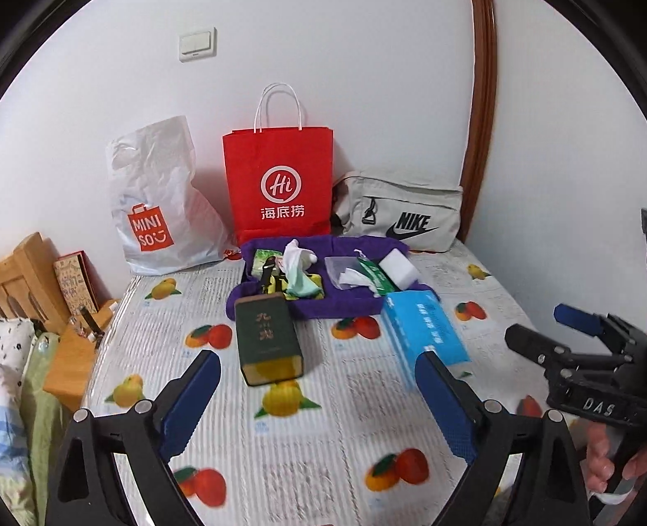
From the camera's viewpoint, the closer of point column 191, row 398 and the red paper bag at column 278, row 182 is point column 191, row 398.
Comparing the white Miniso plastic bag at column 156, row 202 and point column 235, row 142, the more distant object is point column 235, row 142.
The picture puts point column 344, row 231 at a depth of 652 mm.
The camera is separated from point column 185, row 217 by 421 mm.
A straight line from the red paper bag at column 278, row 182 to the white Miniso plastic bag at column 156, row 202 would be 252 mm long.
Seen from the camera, point column 478, row 291 lies further off than point column 432, row 421 by about 235 mm.
